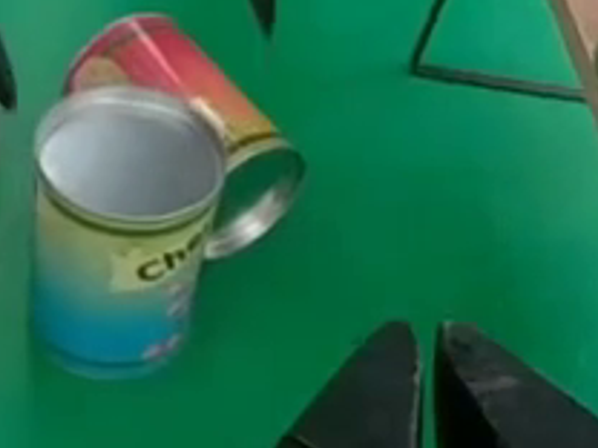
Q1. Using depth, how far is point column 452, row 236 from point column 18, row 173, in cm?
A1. They're about 21.6 centimeters apart.

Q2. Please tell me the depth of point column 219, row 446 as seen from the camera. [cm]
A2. Roughly 37.0 centimeters.

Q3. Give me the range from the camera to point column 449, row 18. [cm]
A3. Its depth is about 63.6 centimeters.

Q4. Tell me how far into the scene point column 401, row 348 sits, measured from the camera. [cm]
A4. I'd estimate 9.8 centimeters.

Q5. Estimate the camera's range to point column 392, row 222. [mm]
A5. 483 millimeters from the camera.

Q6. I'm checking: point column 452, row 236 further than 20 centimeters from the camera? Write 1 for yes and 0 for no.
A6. 1

